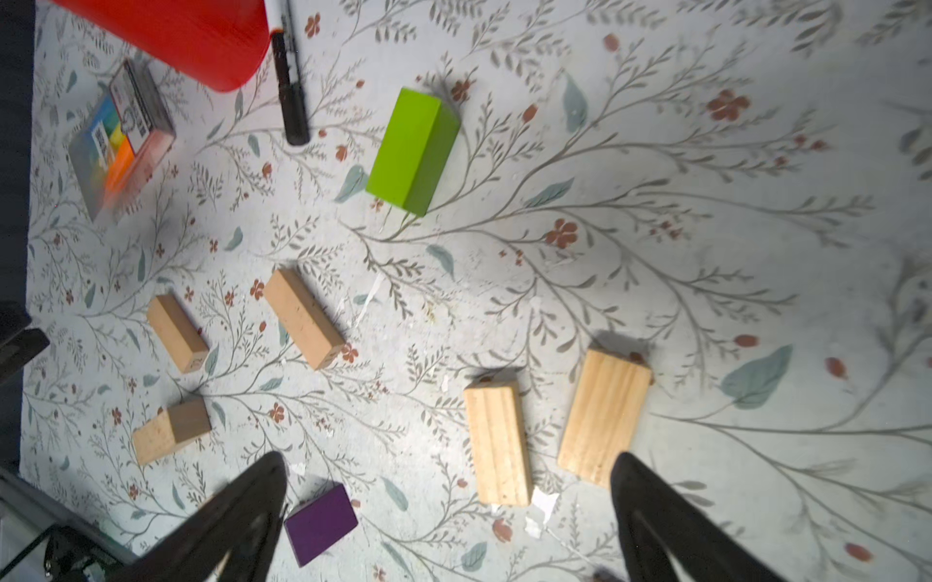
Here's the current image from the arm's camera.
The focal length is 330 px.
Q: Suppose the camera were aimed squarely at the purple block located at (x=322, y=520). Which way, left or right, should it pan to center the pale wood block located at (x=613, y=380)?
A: right
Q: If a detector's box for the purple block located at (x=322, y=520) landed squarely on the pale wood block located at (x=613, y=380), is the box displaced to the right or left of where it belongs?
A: right
